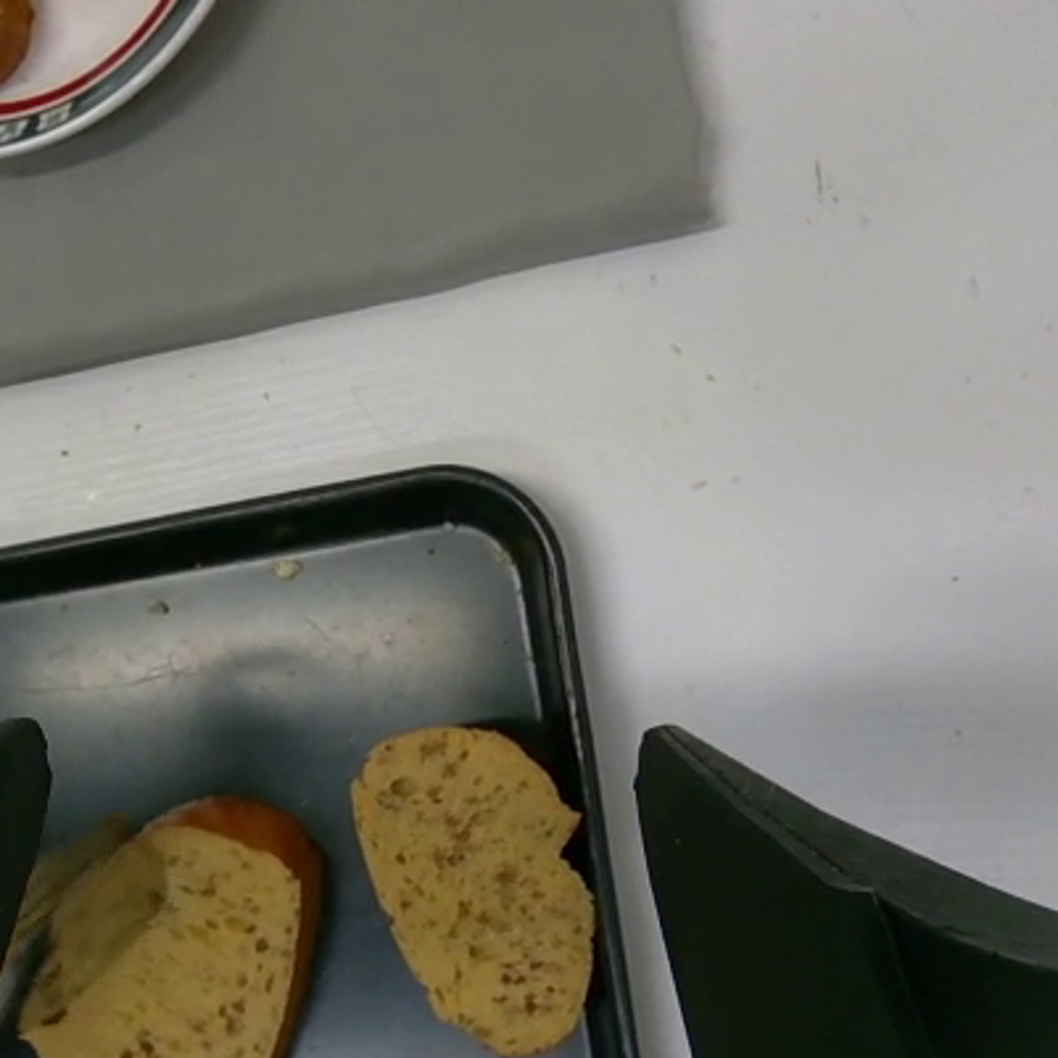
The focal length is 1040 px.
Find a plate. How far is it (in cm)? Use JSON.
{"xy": [104, 43], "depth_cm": 36.1}
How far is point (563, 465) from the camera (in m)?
0.34
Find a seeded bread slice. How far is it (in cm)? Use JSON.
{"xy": [463, 821], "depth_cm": 30.4}
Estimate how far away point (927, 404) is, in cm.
31.0
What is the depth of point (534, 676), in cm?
33.5
